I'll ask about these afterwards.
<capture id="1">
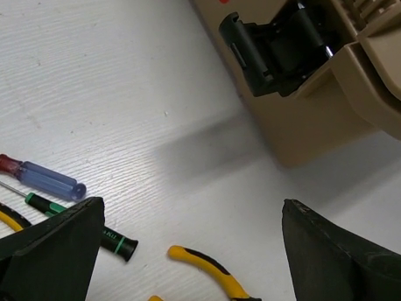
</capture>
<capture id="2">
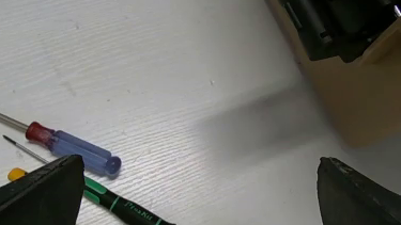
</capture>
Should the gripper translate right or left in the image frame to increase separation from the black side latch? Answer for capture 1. left
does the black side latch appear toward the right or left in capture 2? right
